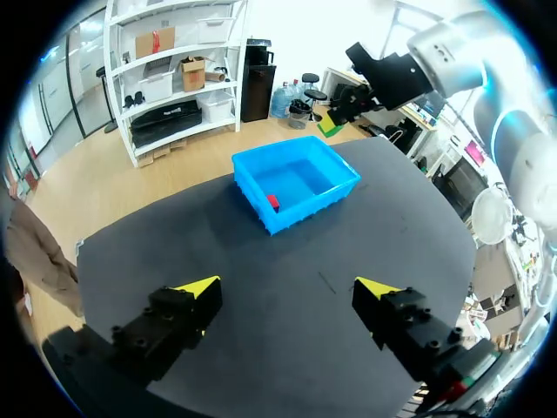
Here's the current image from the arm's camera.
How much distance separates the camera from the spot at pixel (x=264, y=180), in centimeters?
40.2 centimeters
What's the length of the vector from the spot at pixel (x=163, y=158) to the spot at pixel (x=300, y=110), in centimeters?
149.6 centimeters
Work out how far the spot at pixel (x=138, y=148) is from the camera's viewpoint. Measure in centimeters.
118.7 centimeters
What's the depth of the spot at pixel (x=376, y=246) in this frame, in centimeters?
36.2 centimeters
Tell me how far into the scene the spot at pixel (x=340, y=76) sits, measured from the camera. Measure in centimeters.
214.9 centimeters
